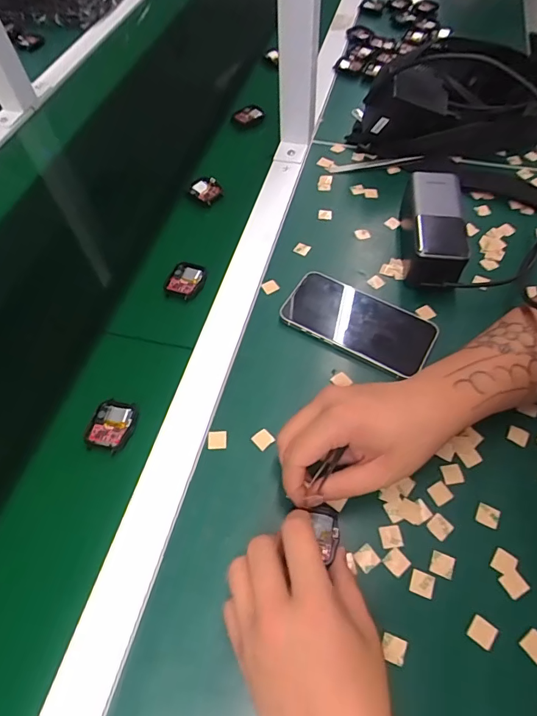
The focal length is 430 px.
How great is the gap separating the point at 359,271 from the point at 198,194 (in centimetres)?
23.4

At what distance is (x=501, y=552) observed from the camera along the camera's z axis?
32.4cm

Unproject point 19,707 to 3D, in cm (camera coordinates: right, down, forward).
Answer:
(-21.4, 29.9, 37.3)

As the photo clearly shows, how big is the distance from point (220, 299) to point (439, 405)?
0.455m

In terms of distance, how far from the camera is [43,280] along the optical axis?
2.847ft

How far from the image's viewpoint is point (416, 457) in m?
0.303

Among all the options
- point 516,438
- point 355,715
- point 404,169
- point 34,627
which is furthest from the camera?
point 404,169

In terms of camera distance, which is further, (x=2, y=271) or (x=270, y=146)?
(x=2, y=271)

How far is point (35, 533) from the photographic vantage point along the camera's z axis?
0.476 m

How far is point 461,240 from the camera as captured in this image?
42.3 cm

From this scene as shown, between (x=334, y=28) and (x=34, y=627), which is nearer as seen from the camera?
(x=34, y=627)

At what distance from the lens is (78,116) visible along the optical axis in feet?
2.417

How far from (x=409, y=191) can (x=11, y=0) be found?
0.914m

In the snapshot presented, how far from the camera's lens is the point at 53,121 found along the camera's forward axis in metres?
0.725

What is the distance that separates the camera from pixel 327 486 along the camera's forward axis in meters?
0.312

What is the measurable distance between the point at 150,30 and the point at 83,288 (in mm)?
638

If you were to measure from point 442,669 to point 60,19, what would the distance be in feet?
3.810

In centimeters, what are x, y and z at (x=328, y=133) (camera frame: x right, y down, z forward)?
(8.7, -32.8, 63.1)

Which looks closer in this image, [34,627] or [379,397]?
[379,397]

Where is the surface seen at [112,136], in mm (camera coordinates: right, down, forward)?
(-283, -403, 784)

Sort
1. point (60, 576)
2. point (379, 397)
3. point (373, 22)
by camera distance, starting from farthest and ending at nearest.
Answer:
point (373, 22) > point (60, 576) > point (379, 397)

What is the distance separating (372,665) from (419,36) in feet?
3.012

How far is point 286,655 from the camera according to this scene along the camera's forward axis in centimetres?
23.8
